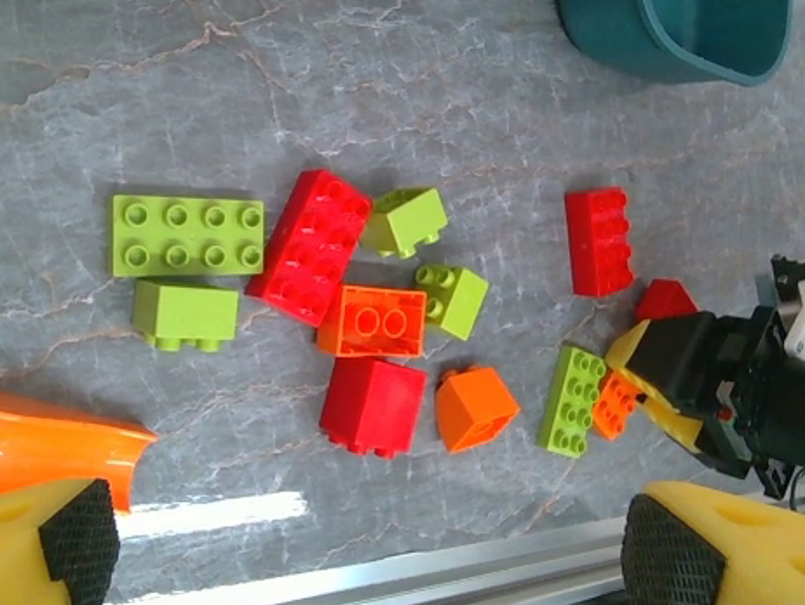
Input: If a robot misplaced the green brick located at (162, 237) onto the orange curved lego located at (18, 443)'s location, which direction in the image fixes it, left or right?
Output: right
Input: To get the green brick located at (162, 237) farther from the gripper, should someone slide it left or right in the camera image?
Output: left
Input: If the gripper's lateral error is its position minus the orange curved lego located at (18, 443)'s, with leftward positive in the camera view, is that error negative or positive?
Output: negative
